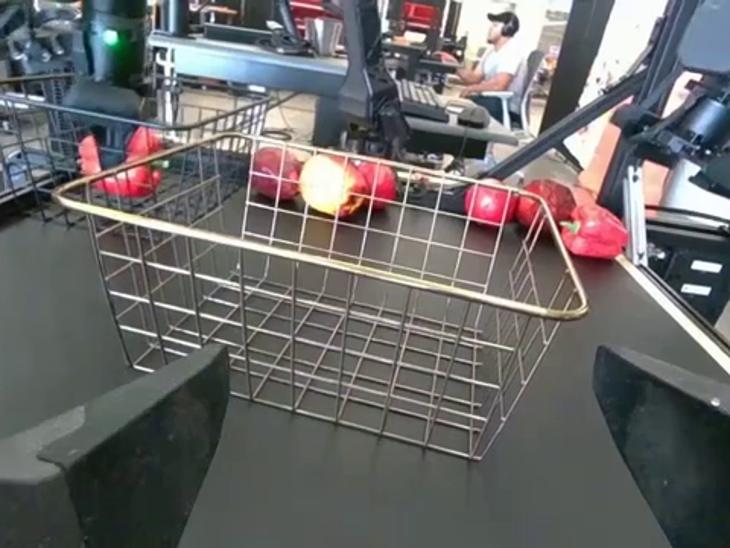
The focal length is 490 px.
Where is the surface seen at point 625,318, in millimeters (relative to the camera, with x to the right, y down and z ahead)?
(270, 47, 504)

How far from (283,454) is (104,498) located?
0.24 meters

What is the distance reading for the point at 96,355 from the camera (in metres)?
0.34

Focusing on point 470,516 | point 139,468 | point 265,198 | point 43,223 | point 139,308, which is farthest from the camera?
point 265,198

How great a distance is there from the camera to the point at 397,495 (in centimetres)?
27.7

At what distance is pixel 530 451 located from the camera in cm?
31.9

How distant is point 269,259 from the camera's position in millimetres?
510

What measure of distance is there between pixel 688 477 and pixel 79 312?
41.2cm

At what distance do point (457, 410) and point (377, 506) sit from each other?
9.7 cm

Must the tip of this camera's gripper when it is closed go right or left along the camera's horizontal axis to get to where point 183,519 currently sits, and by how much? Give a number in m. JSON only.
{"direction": "left", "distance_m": 0.043}

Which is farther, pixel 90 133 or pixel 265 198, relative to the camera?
pixel 265 198

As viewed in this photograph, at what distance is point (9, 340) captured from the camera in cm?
34.7

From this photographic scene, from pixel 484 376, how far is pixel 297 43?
0.97 metres

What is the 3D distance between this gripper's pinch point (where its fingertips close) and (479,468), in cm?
22.1

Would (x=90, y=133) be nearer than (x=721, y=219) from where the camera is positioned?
Yes

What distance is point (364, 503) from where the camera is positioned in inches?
10.61

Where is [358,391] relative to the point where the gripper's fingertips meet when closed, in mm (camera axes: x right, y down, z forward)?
(-16, 64, 241)

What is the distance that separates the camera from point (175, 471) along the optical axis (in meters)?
0.08

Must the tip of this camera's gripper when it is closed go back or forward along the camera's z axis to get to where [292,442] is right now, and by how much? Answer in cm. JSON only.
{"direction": "forward", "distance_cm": 19.3}

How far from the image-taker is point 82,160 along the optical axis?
518mm

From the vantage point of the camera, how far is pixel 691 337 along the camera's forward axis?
1.590ft

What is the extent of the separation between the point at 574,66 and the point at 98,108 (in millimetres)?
3880

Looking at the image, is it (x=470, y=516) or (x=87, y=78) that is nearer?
(x=470, y=516)

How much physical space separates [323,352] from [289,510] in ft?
0.46

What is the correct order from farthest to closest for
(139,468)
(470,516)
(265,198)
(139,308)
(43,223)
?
(265,198) > (43,223) > (139,308) > (470,516) > (139,468)

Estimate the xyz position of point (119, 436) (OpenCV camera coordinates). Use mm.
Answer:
(-33, 22, 66)

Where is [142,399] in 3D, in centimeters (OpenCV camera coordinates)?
(-3.5, 1.9, 7.6)
